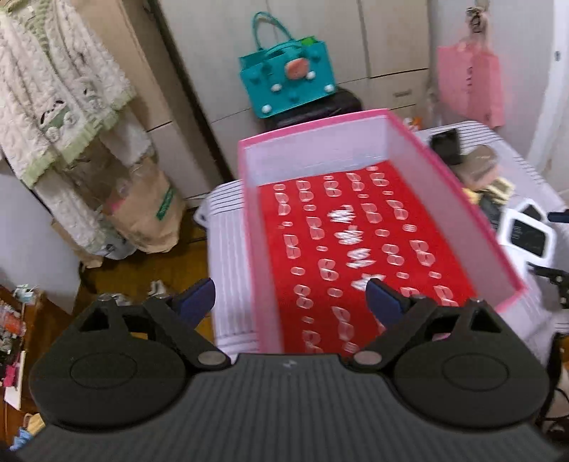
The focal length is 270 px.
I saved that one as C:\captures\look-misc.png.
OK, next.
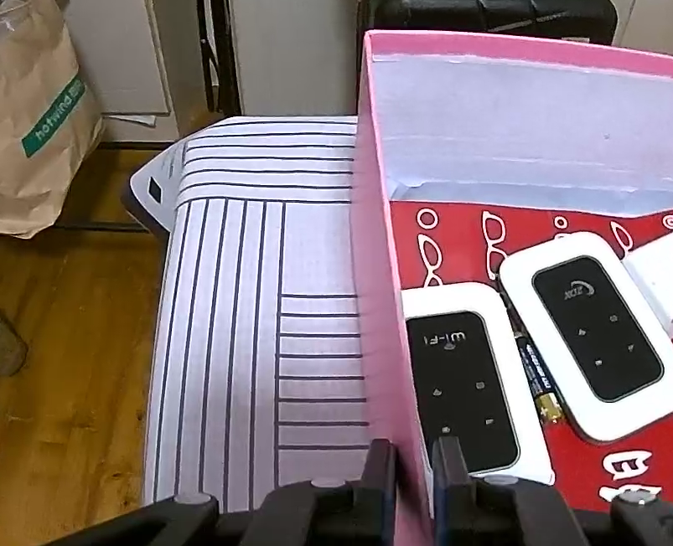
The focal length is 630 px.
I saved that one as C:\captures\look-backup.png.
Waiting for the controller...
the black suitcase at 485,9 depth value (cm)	77
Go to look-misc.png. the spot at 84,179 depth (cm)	108
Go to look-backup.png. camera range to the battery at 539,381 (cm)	25
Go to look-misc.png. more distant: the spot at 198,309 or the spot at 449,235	spot at 449,235
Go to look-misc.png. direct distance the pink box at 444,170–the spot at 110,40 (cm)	119
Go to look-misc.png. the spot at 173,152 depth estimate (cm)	118
